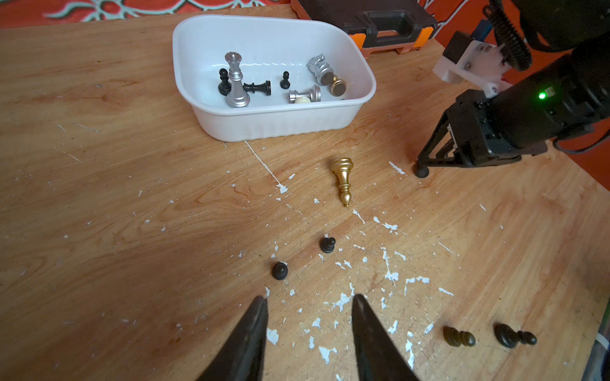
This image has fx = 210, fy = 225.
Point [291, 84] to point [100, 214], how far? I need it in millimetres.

roughly 285 mm

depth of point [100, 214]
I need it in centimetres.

20.9 cm, roughly.

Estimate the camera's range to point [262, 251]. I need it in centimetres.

Somewhere near 22.5 cm.

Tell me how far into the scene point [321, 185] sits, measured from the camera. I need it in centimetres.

About 27.7 cm from the camera.

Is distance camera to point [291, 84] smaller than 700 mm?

Yes

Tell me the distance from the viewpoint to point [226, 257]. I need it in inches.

Maybe 8.5 in.

